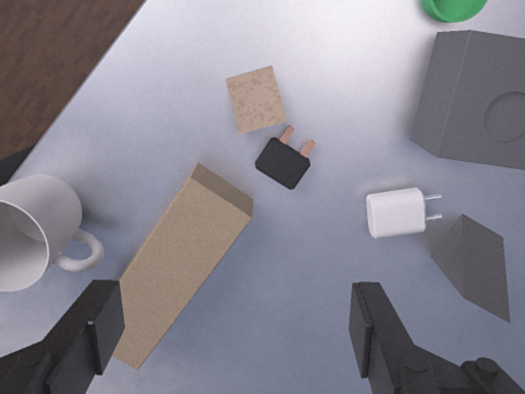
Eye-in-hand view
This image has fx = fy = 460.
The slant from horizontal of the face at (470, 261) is 56 deg.
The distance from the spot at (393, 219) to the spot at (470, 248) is 7.3 cm.
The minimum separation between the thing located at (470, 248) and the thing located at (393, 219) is 2.1 cm.
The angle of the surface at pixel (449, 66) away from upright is 0 deg.
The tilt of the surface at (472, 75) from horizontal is 0 deg.
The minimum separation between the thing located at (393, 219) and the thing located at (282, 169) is 6.0 cm.
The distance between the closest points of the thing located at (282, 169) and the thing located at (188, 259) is 2.7 cm.
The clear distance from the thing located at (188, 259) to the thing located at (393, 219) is 10.2 cm.
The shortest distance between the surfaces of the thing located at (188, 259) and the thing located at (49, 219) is 2.1 cm.
